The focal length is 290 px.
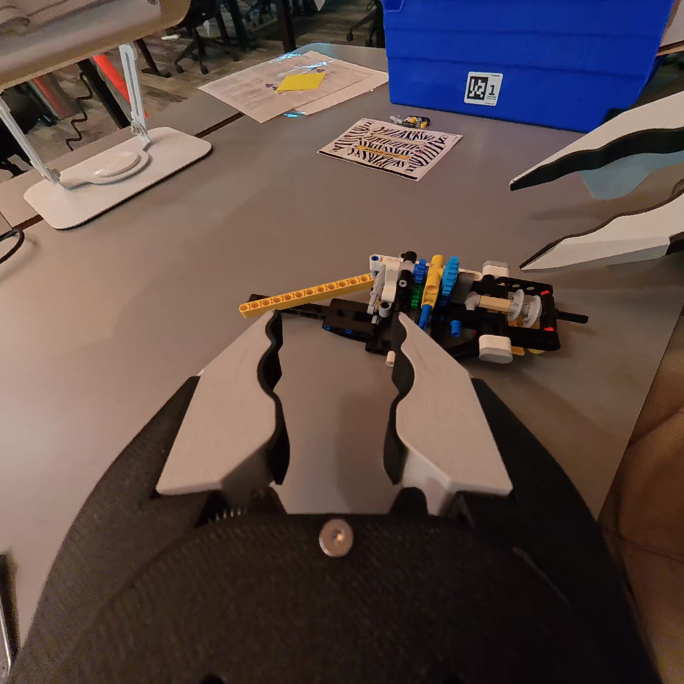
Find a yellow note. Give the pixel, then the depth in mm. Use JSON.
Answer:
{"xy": [296, 83], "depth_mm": 512}

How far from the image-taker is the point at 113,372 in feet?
0.711

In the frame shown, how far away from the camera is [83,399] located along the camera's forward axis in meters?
0.206

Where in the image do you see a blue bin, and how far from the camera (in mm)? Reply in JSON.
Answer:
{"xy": [518, 55], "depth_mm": 301}

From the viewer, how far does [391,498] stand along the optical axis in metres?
0.152

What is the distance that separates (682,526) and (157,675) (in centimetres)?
21.8

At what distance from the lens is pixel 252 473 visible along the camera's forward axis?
2.59 inches

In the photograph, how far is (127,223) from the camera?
0.327 meters

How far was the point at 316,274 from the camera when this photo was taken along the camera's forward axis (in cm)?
24.9

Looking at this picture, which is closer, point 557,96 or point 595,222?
point 595,222

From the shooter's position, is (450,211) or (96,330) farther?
(450,211)

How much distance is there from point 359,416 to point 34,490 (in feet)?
0.667

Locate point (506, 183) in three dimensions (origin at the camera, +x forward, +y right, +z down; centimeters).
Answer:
(28.7, 16.4, -15.8)

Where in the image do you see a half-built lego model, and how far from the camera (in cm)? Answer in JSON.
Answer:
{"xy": [455, 307], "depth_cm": 17.0}

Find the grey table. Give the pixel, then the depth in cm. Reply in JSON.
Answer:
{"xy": [148, 296], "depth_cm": 25.8}

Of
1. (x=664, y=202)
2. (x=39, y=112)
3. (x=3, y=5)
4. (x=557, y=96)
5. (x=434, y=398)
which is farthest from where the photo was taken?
(x=39, y=112)

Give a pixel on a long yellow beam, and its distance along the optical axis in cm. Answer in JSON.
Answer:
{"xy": [307, 296], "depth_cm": 20.3}

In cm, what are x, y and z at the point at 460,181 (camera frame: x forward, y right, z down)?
(29.8, 12.3, -16.6)

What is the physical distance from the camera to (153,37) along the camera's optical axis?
398.6 centimetres

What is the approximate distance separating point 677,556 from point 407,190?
1.048 feet

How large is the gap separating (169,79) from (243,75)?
12.225 ft

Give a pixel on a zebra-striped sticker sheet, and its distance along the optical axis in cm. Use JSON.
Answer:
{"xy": [390, 148], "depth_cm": 35.2}

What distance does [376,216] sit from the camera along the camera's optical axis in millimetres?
283
